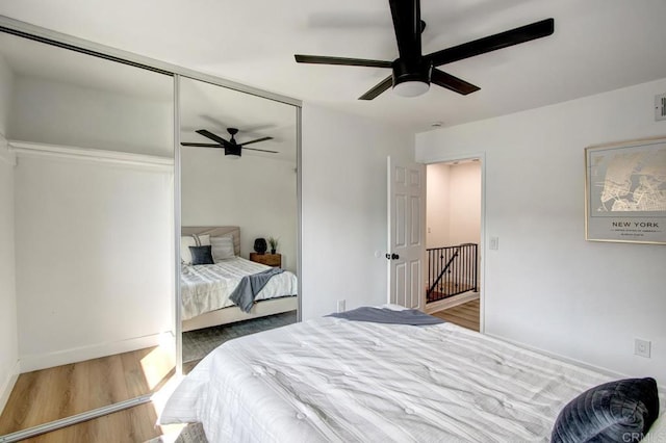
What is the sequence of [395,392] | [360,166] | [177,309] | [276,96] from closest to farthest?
[395,392] → [177,309] → [276,96] → [360,166]

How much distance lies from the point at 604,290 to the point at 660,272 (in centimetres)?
39

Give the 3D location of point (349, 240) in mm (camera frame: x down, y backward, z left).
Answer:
(211, -3498, -176)

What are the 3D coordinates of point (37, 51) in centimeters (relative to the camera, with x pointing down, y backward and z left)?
(-105, -198, 182)

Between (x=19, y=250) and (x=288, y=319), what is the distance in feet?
6.81

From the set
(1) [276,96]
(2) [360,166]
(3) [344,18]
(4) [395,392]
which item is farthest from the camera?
(2) [360,166]

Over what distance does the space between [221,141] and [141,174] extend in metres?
0.67

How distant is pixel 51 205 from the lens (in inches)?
90.1

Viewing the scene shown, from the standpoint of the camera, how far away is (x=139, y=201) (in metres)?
2.59

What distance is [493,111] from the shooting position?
10.8ft

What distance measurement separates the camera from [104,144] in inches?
91.8

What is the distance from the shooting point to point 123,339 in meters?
2.61

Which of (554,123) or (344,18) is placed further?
(554,123)

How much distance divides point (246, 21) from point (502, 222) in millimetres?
3052

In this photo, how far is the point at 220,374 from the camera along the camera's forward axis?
149 centimetres

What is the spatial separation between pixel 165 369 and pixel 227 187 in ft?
5.01

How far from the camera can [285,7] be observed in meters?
1.69

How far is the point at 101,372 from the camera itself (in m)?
2.45

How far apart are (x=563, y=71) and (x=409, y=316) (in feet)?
7.00

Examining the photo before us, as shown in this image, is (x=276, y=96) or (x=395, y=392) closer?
(x=395, y=392)

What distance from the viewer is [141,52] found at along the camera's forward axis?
85.9 inches

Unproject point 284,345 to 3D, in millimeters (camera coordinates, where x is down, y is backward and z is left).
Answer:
(666, -1714, 259)

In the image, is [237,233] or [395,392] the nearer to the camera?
[395,392]
